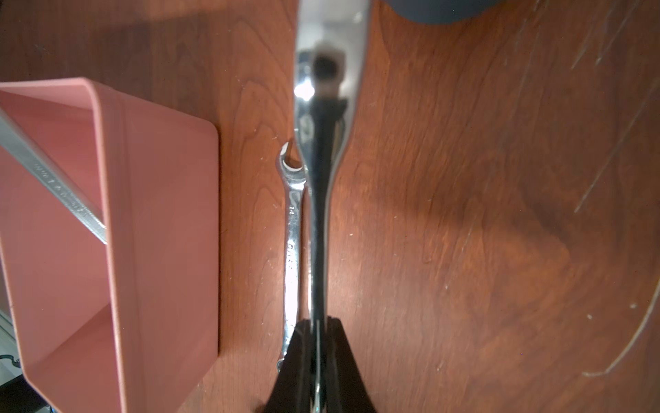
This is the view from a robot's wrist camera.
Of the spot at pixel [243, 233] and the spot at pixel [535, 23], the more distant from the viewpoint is the spot at pixel [243, 233].
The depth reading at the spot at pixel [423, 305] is 15 centimeters.
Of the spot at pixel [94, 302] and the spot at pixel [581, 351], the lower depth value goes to the spot at pixel [581, 351].
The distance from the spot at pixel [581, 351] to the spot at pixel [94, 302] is 40 centimeters.
